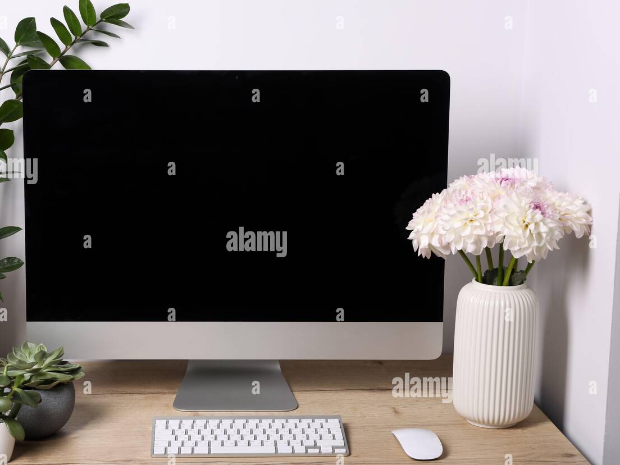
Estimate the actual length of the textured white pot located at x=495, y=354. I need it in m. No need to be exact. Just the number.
0.2
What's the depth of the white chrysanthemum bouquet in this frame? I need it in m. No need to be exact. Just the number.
1.3
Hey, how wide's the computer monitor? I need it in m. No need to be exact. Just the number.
0.6
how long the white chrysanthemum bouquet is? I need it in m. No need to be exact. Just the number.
0.3
